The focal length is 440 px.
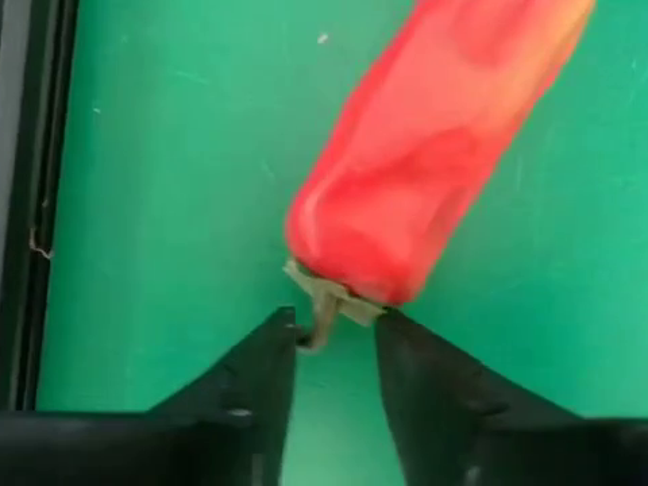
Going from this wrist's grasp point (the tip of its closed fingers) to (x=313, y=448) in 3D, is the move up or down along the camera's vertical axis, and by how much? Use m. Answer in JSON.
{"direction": "down", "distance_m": 0.032}

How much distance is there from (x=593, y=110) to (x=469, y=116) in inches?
1.47

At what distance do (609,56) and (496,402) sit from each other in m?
0.089

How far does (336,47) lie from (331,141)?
0.028m

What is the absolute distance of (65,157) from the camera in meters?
0.109

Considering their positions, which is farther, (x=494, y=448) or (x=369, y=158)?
(x=369, y=158)

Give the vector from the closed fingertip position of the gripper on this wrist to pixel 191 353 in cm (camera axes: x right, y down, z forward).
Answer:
(-3.8, 0.8, 0.0)

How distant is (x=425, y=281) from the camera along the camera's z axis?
10.7 cm

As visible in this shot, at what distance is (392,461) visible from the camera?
11.0cm

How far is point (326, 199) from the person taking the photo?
9.2 centimetres

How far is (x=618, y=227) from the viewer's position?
105 millimetres

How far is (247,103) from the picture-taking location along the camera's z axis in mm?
108

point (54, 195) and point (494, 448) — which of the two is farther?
point (54, 195)

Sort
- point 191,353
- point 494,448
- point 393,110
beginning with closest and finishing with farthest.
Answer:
point 494,448 < point 393,110 < point 191,353

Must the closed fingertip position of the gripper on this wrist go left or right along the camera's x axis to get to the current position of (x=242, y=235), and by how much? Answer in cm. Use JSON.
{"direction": "left", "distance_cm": 2.4}

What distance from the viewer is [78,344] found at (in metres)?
0.111

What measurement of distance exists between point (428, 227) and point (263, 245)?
40 mm

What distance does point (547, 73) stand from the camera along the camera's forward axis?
0.299 feet

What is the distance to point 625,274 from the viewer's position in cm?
10.5

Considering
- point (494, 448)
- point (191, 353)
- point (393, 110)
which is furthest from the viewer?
point (191, 353)

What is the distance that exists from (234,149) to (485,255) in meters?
0.066

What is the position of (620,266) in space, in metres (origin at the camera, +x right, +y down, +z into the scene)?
(0.069, 0.006, 0.105)

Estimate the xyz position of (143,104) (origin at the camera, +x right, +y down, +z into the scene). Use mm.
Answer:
(-46, -35, 109)

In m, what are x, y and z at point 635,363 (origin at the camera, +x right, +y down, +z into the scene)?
(0.073, 0.028, 0.106)

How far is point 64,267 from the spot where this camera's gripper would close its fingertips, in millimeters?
73

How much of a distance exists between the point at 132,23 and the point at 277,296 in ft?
0.257

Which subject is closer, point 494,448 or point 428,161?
point 494,448
